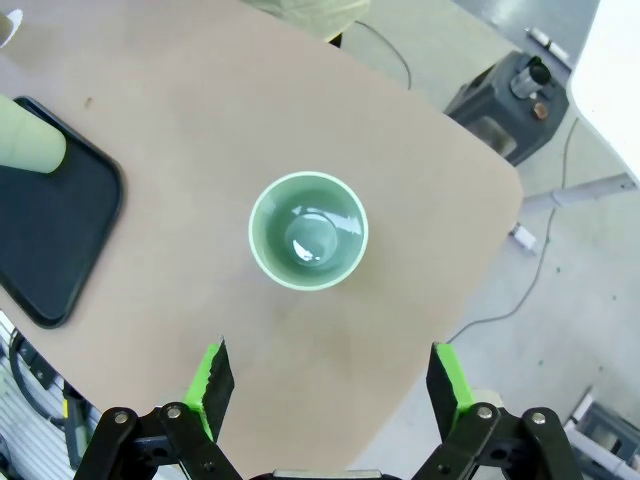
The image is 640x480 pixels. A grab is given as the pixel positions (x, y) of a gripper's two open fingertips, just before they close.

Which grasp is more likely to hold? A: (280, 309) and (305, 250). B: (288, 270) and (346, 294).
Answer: A

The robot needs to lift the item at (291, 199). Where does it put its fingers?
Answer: [[302, 202], [310, 170]]

